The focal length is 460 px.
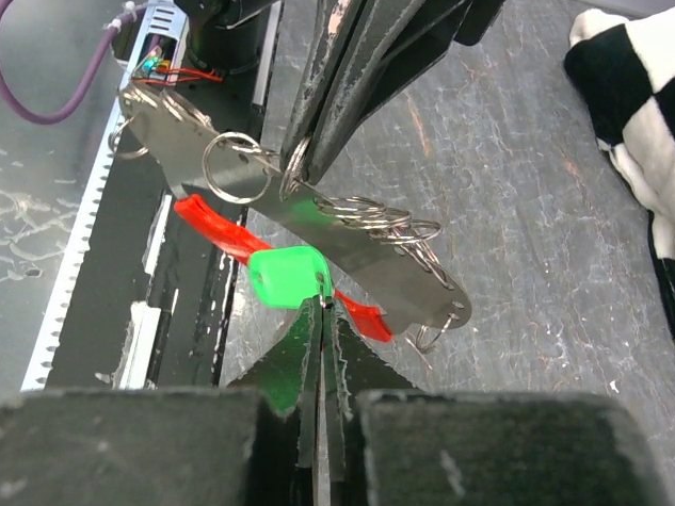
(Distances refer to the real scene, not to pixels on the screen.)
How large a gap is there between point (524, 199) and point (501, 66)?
173 millimetres

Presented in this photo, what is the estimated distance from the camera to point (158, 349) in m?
0.341

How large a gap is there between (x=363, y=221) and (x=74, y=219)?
30.0 cm

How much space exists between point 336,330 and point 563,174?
0.468m

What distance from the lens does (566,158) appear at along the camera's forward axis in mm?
508

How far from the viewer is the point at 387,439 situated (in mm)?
32

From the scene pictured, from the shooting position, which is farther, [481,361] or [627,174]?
[627,174]

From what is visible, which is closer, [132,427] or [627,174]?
[132,427]

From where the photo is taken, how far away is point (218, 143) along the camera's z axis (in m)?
0.156

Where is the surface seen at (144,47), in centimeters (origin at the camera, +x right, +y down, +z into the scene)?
(-18.3, -19.5, 43.1)

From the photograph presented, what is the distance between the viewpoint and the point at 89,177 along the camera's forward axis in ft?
1.221

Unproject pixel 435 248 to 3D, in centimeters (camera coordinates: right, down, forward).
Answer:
(9.0, -0.4, 42.9)

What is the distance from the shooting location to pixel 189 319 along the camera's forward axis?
0.354 meters

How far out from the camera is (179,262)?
366 millimetres

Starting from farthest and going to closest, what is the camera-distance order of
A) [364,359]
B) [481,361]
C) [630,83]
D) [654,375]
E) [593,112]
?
1. [593,112]
2. [630,83]
3. [654,375]
4. [481,361]
5. [364,359]

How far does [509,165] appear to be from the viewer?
48.6cm

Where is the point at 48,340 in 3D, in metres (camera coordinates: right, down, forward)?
(-0.208, 0.063, 0.324)

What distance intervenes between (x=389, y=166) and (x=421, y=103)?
0.091 metres

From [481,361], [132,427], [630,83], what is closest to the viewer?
[132,427]

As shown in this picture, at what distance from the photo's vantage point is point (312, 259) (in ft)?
0.517

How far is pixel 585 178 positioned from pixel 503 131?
0.339 feet

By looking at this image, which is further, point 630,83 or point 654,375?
point 630,83

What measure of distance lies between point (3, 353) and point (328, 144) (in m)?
0.308
